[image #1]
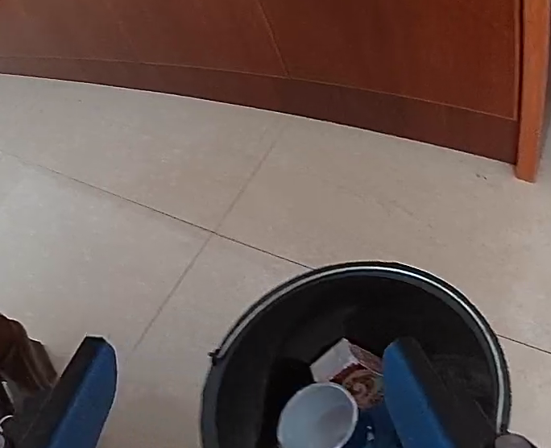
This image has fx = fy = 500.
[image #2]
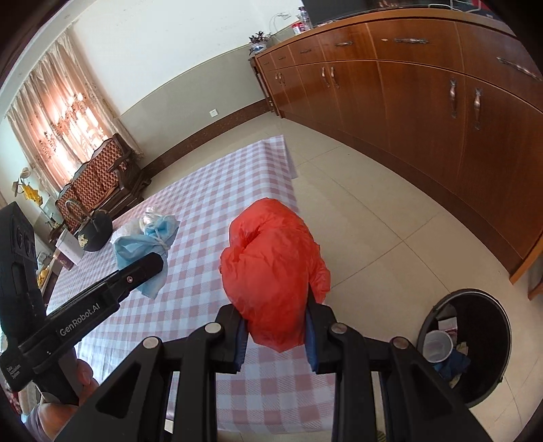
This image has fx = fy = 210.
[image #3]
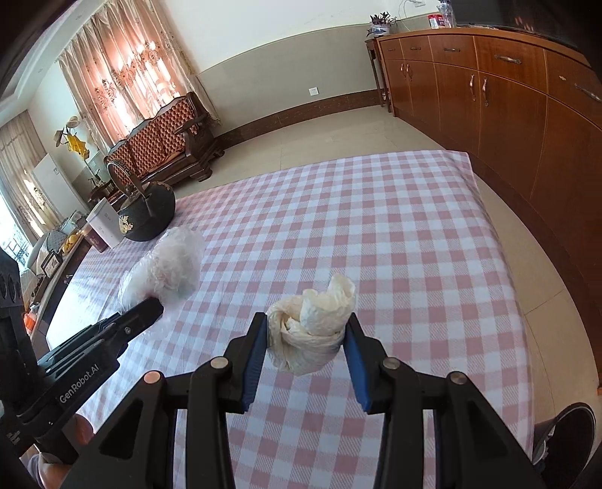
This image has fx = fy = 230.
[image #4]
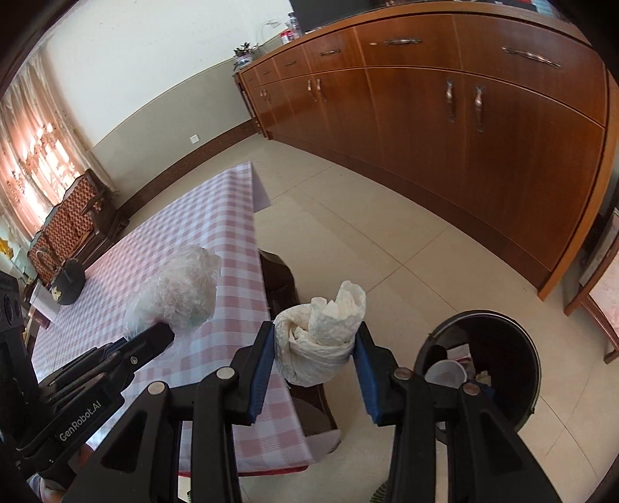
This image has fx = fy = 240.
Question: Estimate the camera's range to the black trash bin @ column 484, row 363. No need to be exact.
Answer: approx. 16 in

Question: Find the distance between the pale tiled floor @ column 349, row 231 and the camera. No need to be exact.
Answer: approx. 36 in

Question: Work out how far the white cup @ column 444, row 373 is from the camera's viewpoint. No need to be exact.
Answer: approx. 15 in

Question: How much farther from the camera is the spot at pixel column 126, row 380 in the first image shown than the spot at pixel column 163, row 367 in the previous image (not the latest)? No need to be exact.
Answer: 20 in

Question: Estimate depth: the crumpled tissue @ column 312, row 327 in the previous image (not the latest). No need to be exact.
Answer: approx. 4 in

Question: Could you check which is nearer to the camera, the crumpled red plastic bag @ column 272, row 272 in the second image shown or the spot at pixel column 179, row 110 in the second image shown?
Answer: the crumpled red plastic bag @ column 272, row 272 in the second image shown

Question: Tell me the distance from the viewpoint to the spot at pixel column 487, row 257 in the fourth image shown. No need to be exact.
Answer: approx. 25 in

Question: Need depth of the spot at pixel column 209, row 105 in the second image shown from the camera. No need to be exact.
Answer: approx. 84 in

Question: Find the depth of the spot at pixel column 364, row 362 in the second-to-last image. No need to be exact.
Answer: approx. 3 in

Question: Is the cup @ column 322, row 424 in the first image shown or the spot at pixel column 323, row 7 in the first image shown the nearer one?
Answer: the cup @ column 322, row 424 in the first image shown

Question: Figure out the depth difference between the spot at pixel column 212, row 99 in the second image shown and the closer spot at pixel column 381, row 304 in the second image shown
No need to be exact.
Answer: approx. 60 in

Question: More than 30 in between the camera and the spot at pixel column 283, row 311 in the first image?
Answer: no

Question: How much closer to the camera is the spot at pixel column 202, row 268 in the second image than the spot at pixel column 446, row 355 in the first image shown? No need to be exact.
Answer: 8 in

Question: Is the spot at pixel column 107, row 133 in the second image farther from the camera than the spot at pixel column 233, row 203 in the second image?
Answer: yes

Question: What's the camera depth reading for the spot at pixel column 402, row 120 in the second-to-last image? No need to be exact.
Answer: approx. 61 in

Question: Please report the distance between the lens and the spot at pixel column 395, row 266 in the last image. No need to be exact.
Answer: approx. 29 in

